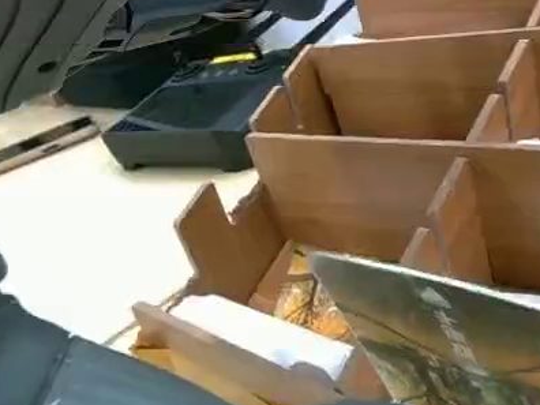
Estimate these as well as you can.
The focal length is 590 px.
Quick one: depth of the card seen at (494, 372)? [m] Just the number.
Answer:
0.090
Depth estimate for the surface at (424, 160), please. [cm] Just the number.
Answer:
18.1
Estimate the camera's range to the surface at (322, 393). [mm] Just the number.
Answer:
151
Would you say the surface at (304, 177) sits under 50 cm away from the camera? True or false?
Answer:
true
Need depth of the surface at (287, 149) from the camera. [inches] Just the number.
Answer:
8.9
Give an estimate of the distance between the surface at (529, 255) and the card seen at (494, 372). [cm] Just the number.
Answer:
9.4
